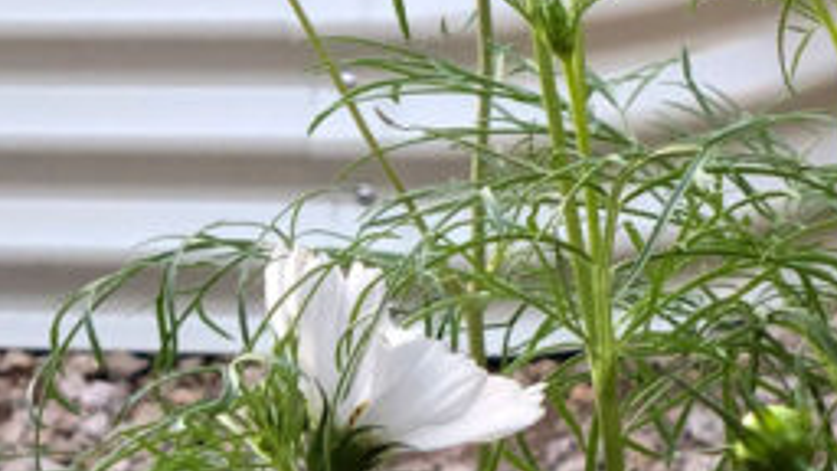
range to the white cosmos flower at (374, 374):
113 cm
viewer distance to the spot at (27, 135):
249 cm
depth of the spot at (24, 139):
249 cm
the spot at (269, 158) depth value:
246 cm
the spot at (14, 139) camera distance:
249 cm
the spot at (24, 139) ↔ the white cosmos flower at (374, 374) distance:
140 cm
